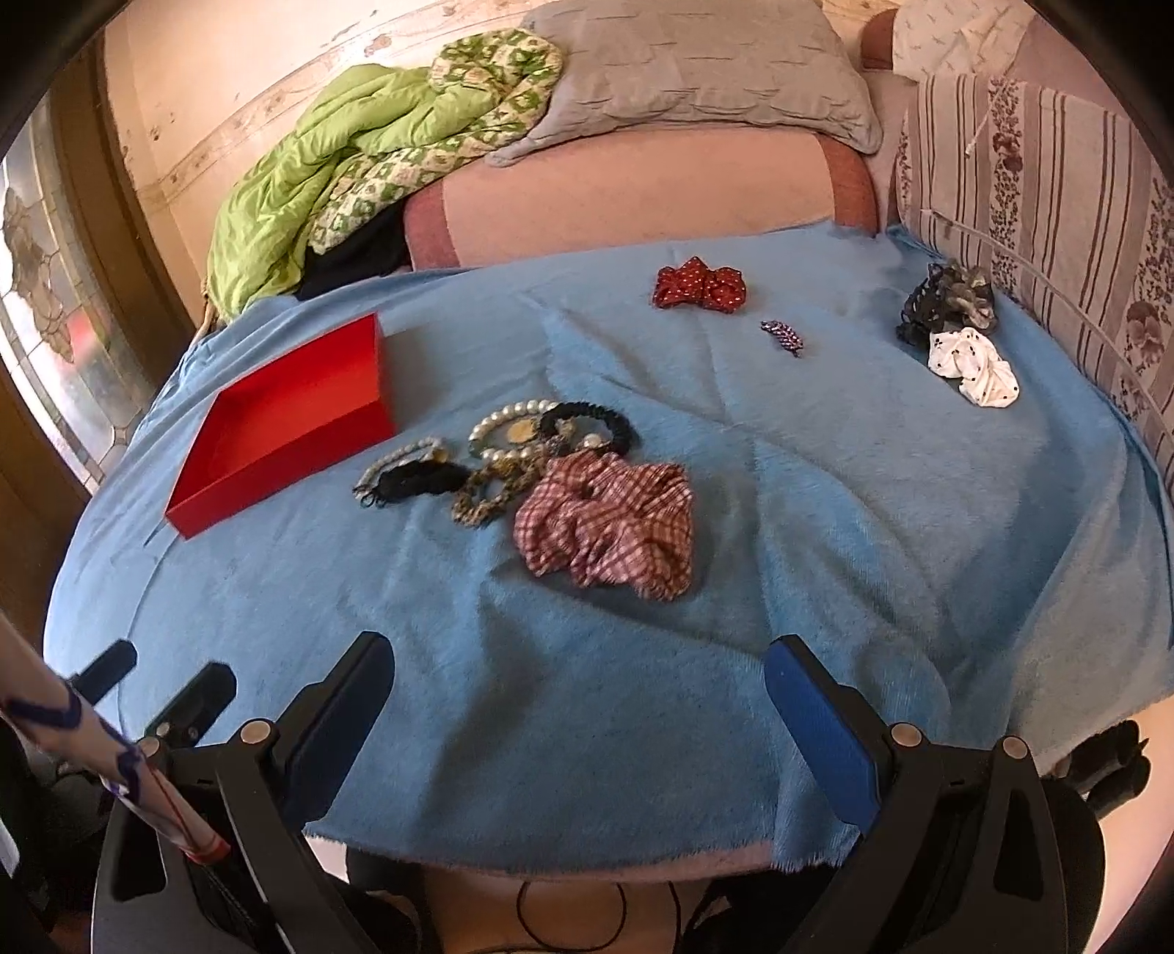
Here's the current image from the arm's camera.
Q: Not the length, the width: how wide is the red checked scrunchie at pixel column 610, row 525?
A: 81 millimetres
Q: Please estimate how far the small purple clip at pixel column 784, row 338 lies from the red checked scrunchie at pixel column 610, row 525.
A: 251 millimetres
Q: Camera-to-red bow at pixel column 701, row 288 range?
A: 370 millimetres
